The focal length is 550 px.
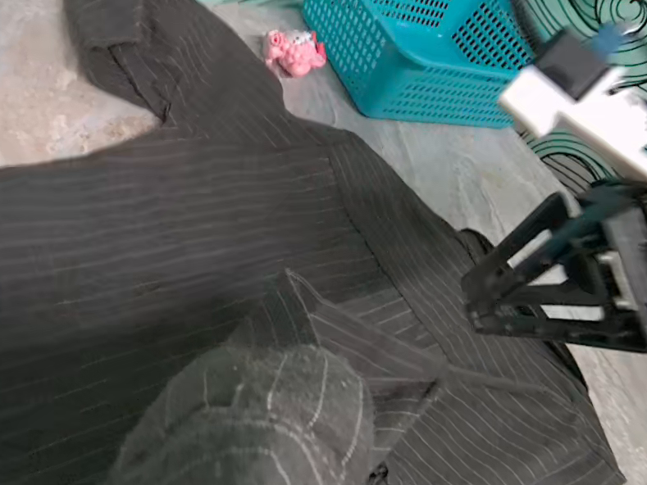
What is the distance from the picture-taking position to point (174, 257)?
397mm

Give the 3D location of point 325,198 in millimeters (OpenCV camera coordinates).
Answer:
(-2, -39, 523)

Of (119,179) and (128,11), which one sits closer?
(119,179)

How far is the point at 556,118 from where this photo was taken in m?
0.300

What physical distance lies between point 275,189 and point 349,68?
22.4 centimetres

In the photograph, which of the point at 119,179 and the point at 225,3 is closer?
the point at 119,179

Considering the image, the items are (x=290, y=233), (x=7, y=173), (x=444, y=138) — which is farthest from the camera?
(x=444, y=138)

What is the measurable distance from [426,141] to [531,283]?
41.4 cm

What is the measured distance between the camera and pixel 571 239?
11.01 inches

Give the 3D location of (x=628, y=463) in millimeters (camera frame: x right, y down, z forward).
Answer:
(262, 180, 527)

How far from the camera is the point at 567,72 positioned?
0.293 meters

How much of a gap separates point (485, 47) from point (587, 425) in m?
0.553

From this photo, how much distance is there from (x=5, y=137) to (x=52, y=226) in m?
0.084

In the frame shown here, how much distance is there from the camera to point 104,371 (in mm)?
321

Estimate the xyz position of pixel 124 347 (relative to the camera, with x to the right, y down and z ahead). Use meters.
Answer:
(-0.128, 0.062, 0.337)

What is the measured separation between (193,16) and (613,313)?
438 millimetres

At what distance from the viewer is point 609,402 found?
1.857 feet

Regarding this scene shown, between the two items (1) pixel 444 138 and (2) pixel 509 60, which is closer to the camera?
(1) pixel 444 138

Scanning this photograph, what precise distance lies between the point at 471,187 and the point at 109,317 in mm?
467

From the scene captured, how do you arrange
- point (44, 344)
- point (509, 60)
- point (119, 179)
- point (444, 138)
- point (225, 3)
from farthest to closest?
point (509, 60)
point (444, 138)
point (225, 3)
point (119, 179)
point (44, 344)

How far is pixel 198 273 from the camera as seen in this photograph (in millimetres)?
400

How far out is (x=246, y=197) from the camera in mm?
472

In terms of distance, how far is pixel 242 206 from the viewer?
1.516 feet
